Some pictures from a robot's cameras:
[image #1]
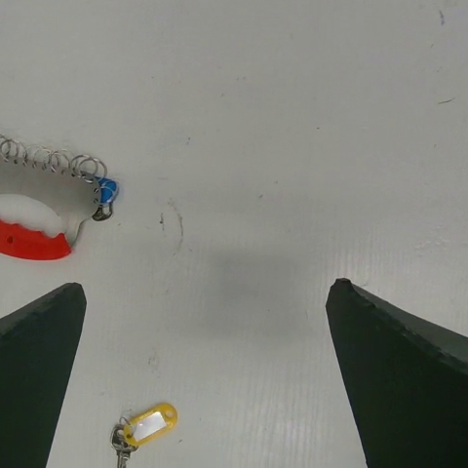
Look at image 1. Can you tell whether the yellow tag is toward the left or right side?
left
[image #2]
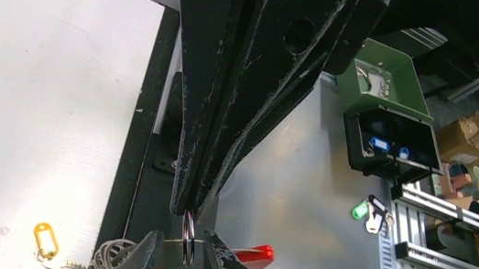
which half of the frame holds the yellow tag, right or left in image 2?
left
